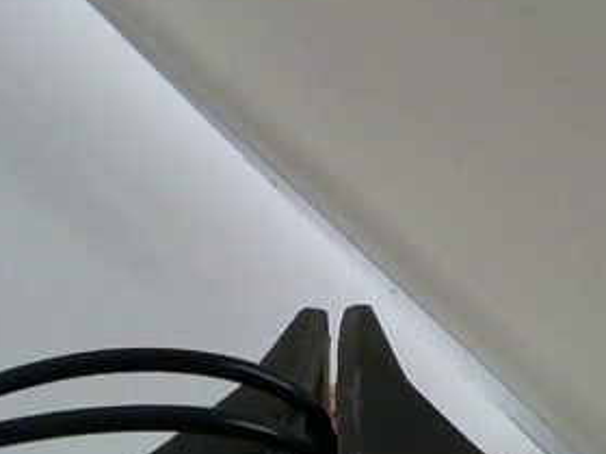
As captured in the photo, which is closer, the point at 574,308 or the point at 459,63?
the point at 459,63

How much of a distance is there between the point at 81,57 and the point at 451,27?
0.288 meters

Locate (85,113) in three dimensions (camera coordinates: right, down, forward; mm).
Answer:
(-158, -83, 636)

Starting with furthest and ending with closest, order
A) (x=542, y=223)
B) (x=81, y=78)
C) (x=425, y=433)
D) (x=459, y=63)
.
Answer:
(x=81, y=78) → (x=542, y=223) → (x=459, y=63) → (x=425, y=433)

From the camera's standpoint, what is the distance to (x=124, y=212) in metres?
0.615

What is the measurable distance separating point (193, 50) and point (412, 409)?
614 mm

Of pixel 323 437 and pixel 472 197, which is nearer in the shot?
pixel 323 437

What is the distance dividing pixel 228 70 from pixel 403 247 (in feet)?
0.645

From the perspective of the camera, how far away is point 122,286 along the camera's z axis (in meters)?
0.589

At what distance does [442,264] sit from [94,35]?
325 mm

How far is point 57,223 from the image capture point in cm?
58.8

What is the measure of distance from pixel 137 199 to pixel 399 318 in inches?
8.82

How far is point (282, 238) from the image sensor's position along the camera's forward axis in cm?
66.6

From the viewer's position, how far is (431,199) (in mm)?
636

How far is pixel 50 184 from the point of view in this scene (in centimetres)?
59.8

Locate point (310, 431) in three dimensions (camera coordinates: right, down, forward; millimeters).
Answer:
(1, 22, 93)

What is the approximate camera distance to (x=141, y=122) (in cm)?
65.6

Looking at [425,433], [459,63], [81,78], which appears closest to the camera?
[425,433]

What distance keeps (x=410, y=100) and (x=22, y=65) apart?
28.1 cm

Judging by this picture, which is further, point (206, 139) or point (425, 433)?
point (206, 139)

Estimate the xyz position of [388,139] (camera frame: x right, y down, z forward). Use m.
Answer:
(0.063, -0.064, 0.623)

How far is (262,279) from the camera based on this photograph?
641 millimetres

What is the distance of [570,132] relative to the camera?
1.752 ft
